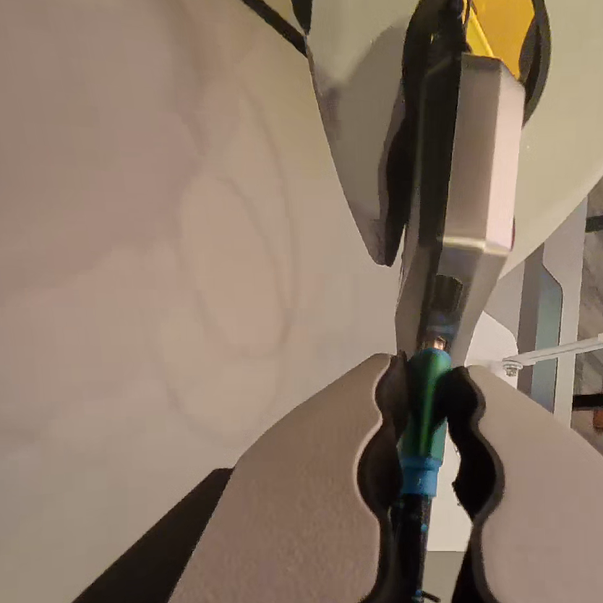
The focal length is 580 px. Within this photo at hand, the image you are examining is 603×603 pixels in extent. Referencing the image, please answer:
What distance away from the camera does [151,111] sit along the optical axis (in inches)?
13.10

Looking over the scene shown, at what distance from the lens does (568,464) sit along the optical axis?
0.278 feet

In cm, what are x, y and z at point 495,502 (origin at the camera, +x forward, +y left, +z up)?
(7.9, -2.9, -3.0)

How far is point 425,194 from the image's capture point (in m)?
0.11

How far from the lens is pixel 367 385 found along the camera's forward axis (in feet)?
0.38

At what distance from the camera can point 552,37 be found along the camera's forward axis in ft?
0.39

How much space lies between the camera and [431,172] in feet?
0.36

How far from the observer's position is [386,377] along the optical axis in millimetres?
116

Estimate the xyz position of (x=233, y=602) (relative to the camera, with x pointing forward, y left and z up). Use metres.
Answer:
(0.069, 0.008, -0.037)

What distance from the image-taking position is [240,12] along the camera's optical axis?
0.39 meters

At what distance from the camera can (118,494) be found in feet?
0.93

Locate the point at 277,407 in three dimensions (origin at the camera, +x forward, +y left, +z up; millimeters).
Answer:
(358, 12, -66)
